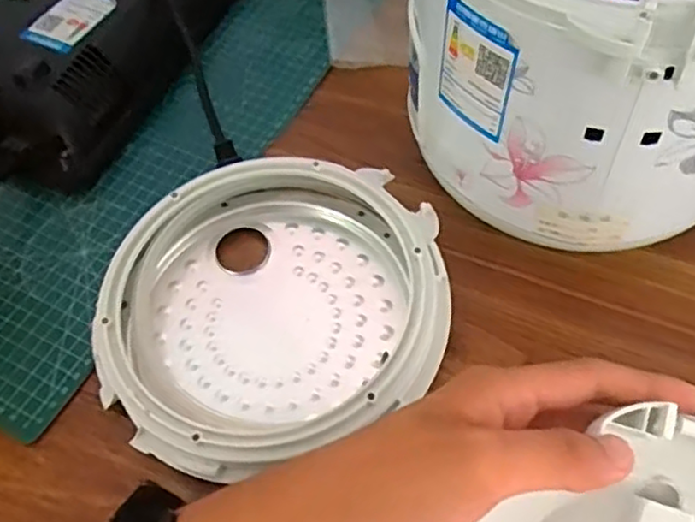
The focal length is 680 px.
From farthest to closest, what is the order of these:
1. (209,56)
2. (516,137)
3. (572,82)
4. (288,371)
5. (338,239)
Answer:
(209,56) > (338,239) > (288,371) > (516,137) > (572,82)

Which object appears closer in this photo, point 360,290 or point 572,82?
point 572,82

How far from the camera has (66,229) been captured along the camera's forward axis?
1.478 ft

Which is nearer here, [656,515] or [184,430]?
[656,515]

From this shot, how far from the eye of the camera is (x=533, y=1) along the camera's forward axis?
0.279 meters

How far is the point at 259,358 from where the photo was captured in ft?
1.269

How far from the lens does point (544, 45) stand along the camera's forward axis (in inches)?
11.36

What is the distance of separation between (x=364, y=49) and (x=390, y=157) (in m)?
0.133

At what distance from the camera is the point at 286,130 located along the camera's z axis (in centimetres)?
49.7

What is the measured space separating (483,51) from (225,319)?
0.685 ft

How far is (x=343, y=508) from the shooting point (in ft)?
0.720

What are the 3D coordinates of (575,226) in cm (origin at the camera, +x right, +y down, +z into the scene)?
(12.3, -1.9, 36.5)

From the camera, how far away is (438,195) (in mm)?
423

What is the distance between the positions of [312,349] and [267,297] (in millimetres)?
45

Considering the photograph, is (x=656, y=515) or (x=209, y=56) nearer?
(x=656, y=515)

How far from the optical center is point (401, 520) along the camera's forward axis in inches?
8.59

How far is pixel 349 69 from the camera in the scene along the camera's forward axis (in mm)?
524

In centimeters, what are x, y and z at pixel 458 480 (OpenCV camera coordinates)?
(3.5, 6.8, 21.1)

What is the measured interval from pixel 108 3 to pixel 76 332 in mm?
251

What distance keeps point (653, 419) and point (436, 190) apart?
21.4cm

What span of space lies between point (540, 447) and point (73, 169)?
37.3cm

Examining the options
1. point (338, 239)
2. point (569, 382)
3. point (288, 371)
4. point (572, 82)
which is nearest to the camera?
point (569, 382)

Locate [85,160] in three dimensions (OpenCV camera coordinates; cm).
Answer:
(-18.2, -7.0, 47.0)
